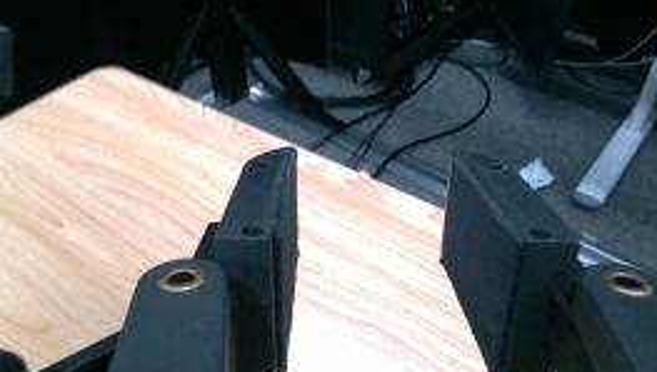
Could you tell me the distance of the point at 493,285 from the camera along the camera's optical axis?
0.253 ft

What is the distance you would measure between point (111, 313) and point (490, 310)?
32.9 centimetres

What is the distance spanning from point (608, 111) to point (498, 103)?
31.4 centimetres

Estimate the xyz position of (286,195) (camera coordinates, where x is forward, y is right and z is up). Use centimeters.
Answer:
(9.2, -0.7, -0.2)

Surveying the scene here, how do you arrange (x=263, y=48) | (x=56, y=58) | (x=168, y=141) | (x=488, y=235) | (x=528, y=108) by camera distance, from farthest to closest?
(x=528, y=108)
(x=263, y=48)
(x=56, y=58)
(x=168, y=141)
(x=488, y=235)

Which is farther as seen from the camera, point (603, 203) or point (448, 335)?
point (603, 203)

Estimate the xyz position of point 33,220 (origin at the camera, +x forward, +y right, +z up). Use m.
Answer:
(0.421, -0.229, -0.027)

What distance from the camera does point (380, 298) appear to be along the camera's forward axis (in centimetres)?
35.6

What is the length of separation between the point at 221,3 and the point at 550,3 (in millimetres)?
850

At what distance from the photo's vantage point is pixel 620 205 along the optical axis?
4.229ft

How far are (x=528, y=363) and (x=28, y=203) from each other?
0.449 metres

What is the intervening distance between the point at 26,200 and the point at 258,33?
1.073 m

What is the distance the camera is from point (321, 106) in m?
1.535

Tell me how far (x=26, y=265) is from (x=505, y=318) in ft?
1.303

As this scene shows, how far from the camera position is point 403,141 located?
150.2 cm

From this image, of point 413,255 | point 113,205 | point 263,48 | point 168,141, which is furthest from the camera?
point 263,48

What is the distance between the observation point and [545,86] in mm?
1689

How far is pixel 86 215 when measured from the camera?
42.4 centimetres

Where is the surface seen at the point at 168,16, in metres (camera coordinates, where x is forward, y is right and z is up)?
(1.454, -0.430, 0.459)

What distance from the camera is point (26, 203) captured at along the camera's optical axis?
0.435m

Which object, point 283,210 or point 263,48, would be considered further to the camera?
point 263,48

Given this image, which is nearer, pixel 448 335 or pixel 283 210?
pixel 283 210

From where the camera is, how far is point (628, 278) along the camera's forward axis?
64 mm
